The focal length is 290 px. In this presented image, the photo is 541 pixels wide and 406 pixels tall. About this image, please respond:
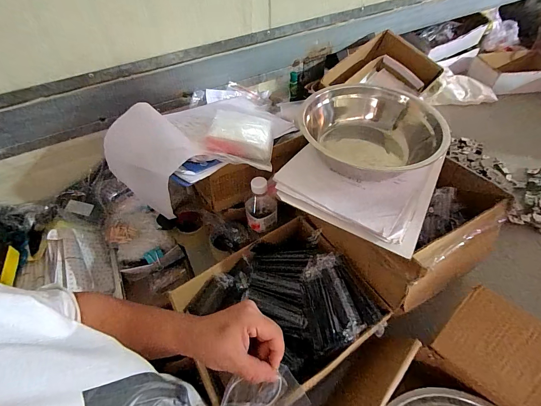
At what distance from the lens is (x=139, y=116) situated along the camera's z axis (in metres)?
0.566

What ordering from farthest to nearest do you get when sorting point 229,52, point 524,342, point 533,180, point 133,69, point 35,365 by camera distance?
point 533,180
point 229,52
point 133,69
point 524,342
point 35,365

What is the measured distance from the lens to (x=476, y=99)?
1012 mm

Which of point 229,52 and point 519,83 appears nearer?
point 229,52

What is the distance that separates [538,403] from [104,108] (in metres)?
0.910

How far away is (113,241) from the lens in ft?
2.296

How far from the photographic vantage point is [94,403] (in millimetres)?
237

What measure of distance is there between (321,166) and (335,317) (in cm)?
26.0

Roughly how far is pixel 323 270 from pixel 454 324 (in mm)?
208

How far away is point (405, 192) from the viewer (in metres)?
0.487

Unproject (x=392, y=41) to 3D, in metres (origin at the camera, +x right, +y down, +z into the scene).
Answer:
(0.343, -0.455, 0.794)

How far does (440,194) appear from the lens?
55.5 cm

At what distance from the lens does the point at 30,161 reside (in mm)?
644

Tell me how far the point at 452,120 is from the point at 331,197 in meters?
1.079

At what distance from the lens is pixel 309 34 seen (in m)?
0.737

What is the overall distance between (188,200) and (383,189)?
0.454 m

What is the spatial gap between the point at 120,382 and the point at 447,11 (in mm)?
1218

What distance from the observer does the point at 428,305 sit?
1.816ft

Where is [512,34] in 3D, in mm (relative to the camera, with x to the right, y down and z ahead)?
(1042, -724, 1225)

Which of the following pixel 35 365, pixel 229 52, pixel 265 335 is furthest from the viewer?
pixel 229 52

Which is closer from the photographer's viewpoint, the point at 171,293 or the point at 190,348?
the point at 190,348

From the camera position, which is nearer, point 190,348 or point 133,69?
point 190,348

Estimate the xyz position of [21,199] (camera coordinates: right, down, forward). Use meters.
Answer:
(-0.628, -0.008, 0.702)
